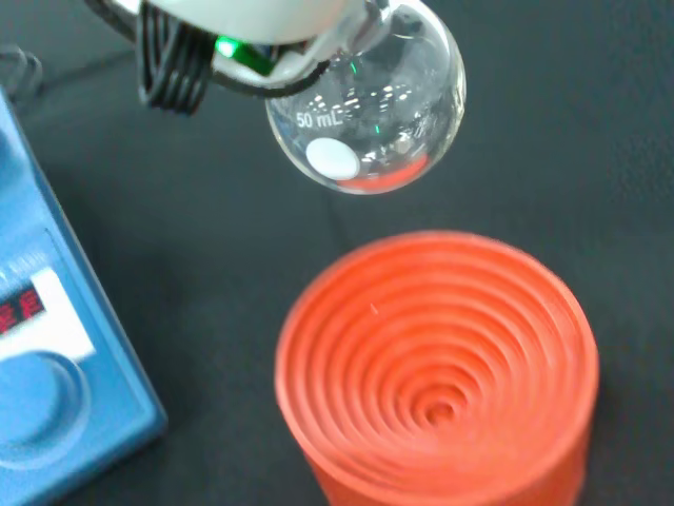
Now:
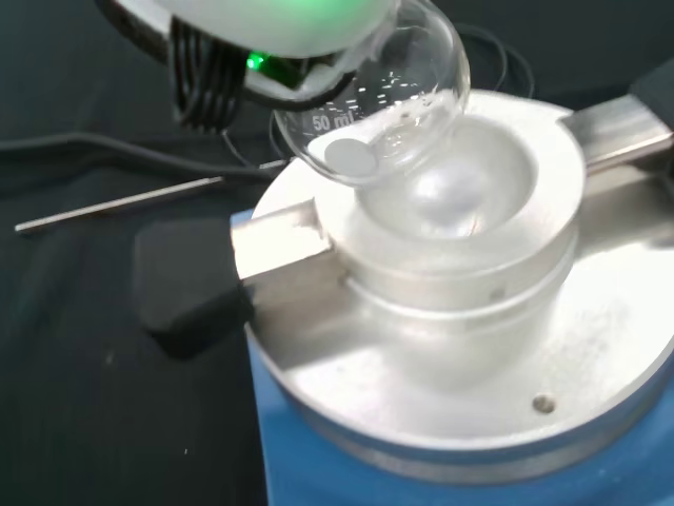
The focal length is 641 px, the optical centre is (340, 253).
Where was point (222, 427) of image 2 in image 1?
out of view
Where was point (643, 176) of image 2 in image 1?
out of view
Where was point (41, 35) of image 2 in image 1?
out of view
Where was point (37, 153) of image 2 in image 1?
out of view
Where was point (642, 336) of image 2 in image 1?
out of view
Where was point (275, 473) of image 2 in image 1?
out of view
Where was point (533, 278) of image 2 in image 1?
out of view
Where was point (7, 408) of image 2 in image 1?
out of view
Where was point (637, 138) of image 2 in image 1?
out of view
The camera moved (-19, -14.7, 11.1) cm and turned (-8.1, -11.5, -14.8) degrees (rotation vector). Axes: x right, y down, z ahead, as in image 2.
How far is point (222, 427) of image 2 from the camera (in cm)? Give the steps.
Same point in image 1: out of view, so can't triangulate
Depth ≈ 27.9 cm
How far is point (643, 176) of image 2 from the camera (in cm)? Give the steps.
Same point in image 1: out of view, so can't triangulate
Depth ≈ 19.8 cm
